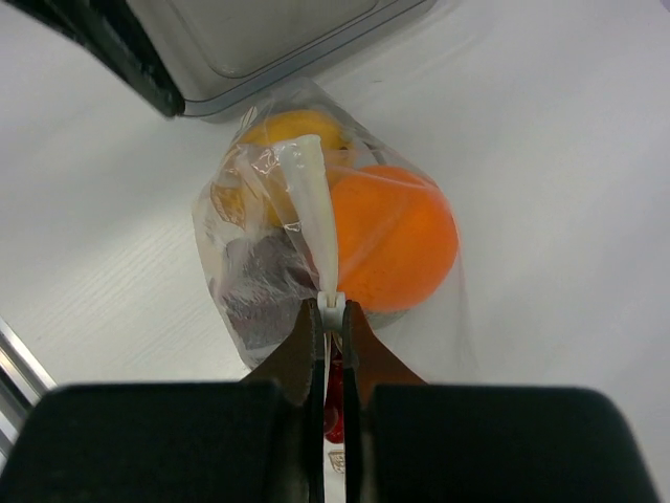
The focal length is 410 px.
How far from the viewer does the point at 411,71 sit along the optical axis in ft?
1.311

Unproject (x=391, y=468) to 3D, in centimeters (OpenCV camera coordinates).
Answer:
(0.4, 1.7, 3.2)

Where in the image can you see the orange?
[396, 239]

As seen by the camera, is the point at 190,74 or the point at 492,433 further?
the point at 190,74

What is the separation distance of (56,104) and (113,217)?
0.115 m

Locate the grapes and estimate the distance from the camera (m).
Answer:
(262, 286), 0.183 m

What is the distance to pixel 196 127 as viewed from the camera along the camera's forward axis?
37.1 centimetres

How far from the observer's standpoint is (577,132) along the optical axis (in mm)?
413

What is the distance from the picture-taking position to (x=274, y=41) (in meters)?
0.386

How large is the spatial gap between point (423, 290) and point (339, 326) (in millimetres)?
83

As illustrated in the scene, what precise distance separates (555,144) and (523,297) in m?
0.158

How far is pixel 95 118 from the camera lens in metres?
0.363

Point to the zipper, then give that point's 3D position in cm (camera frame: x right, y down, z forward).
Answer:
(314, 204), at (-0.7, -1.6, 12.5)

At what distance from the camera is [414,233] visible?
0.603 feet

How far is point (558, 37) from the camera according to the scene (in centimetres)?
42.1

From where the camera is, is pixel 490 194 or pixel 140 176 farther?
pixel 490 194

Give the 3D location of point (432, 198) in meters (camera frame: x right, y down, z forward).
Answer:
(0.044, -0.027, 0.192)

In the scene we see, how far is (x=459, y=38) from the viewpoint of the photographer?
40.8 cm

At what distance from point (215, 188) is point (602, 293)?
1.268ft

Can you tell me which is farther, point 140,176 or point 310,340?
point 140,176
